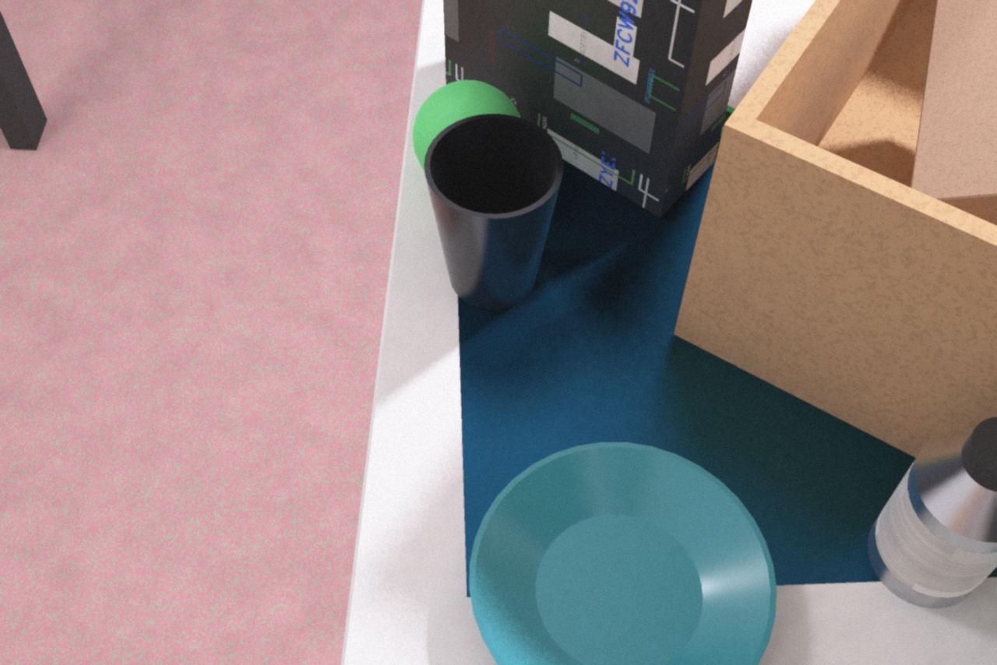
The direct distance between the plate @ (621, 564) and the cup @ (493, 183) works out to 225 millimetres.
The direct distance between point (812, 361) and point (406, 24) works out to 1703 millimetres.
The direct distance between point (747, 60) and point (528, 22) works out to 192 millimetres.
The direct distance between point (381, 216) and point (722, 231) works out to 1386 millimetres.
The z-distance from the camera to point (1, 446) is 1692 millimetres.
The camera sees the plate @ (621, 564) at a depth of 593 millimetres.
